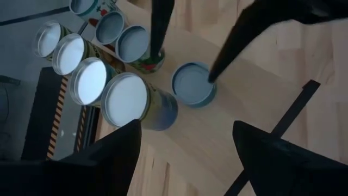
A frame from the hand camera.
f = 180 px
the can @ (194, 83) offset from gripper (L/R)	right 1.7 cm
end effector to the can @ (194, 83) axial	15.3 cm
